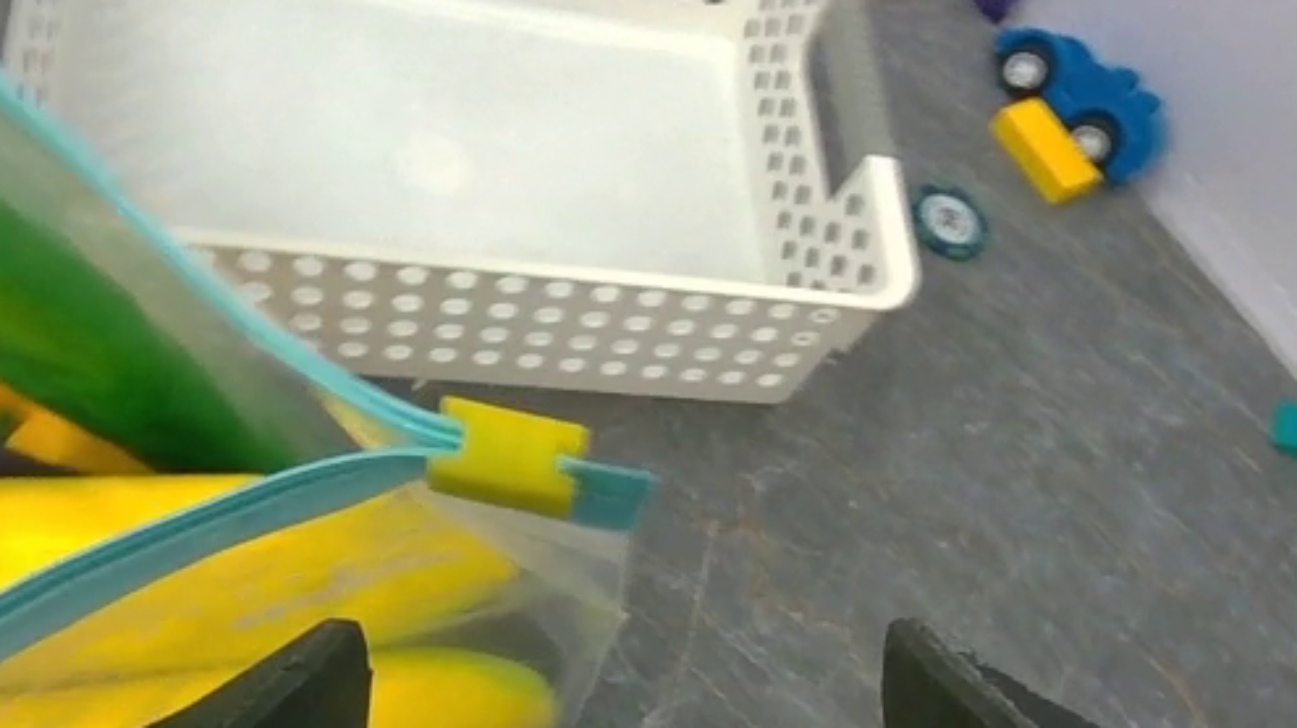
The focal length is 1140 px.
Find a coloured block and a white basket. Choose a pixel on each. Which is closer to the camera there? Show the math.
Coloured block: pixel (1031, 134), depth: about 52.9 cm
White basket: pixel (483, 103), depth: about 45.5 cm
Comparison: 45.5 < 52.9
Closer: white basket
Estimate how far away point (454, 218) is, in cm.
42.9
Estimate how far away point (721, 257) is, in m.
0.46
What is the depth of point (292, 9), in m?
0.45
